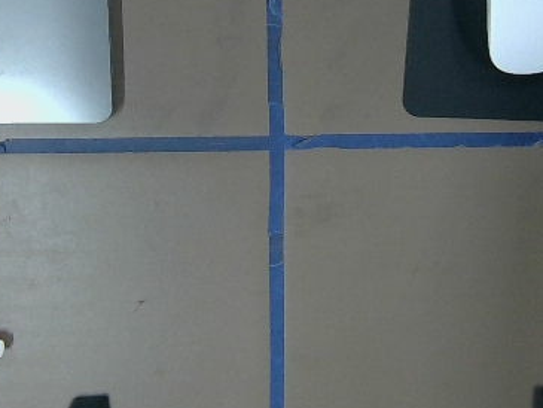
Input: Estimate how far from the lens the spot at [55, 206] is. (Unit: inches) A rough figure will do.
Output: 18 in
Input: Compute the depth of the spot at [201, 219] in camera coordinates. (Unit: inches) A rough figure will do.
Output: 18 in
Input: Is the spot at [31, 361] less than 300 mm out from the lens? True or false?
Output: false
